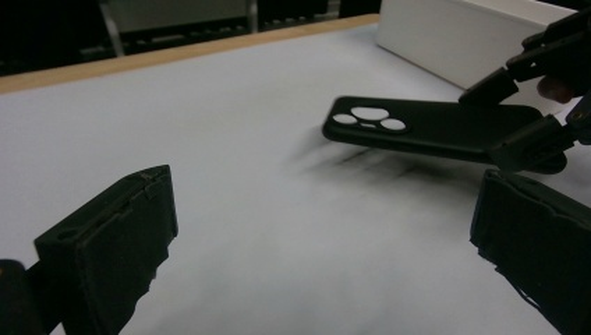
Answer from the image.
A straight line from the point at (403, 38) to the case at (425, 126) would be 26 centimeters long.
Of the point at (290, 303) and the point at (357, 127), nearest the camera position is the point at (290, 303).
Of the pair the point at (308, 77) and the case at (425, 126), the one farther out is the point at (308, 77).
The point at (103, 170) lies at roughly 24 centimeters from the camera.
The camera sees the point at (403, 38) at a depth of 43 centimeters.
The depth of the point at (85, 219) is 6 centimeters.
